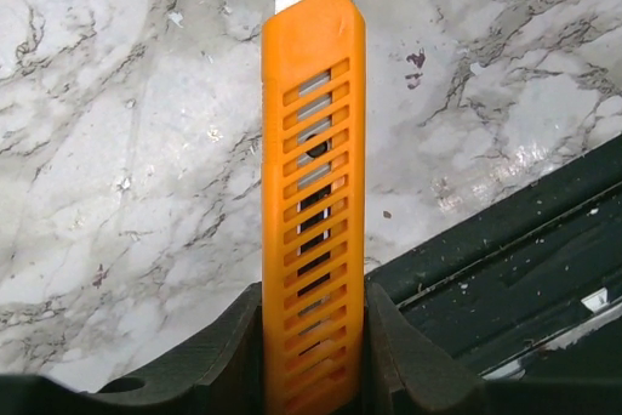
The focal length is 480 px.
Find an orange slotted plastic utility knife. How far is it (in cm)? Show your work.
Pixel: (314, 81)
Edges: (263, 191), (364, 191)
Apparent size = 364 - 263 = 101 px
Physical size ≈ 2.3 cm
Depth = focal length × physical size / apparent size = 480 × 2.3 / 101 = 10.9 cm
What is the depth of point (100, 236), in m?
0.28
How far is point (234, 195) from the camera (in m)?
0.27
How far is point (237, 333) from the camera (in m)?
0.10
